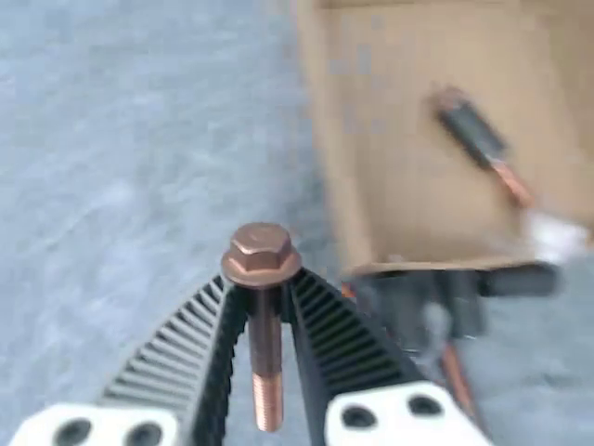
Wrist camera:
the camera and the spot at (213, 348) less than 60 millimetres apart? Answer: No
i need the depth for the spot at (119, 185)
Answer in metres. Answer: Roughly 0.231 metres
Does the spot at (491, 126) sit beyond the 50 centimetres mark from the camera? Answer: No
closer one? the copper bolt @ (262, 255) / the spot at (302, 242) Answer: The copper bolt @ (262, 255)
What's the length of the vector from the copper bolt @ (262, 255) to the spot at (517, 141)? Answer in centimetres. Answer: Roughly 20.2 centimetres
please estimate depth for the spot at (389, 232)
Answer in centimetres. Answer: Roughly 23.4 centimetres
